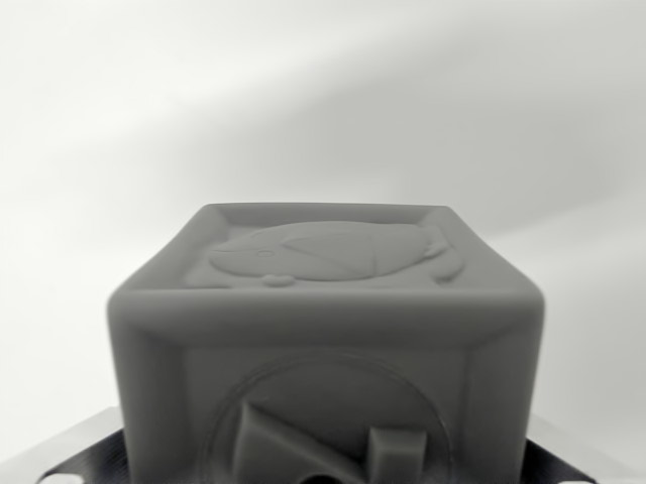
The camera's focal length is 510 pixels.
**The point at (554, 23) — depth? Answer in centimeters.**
Approximately 18 centimeters

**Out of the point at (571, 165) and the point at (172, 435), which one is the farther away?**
The point at (571, 165)

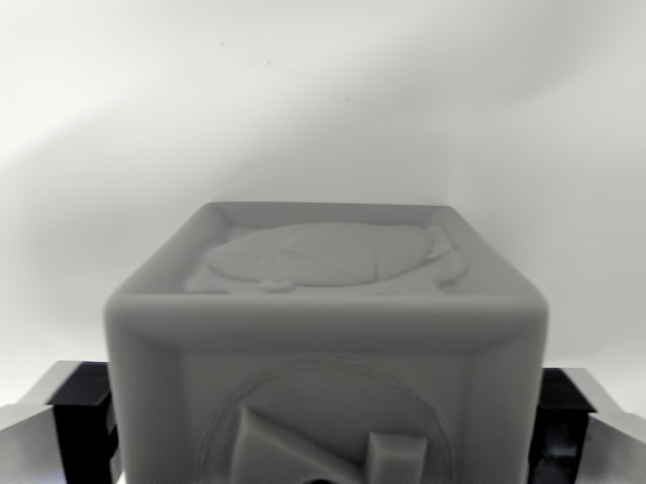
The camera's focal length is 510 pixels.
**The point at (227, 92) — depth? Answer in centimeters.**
Approximately 10 centimeters

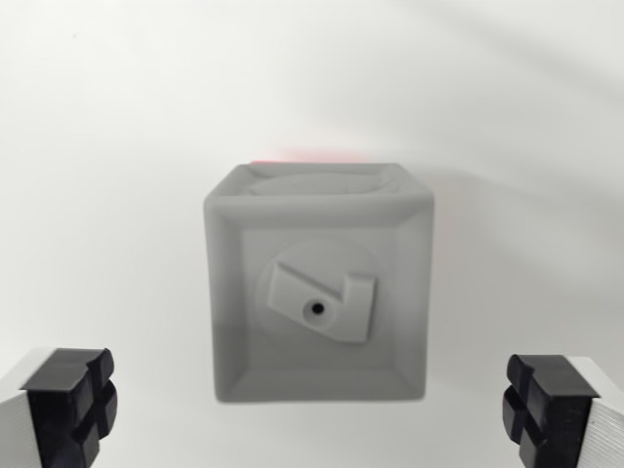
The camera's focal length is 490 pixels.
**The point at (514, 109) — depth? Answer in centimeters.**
Approximately 21 centimeters

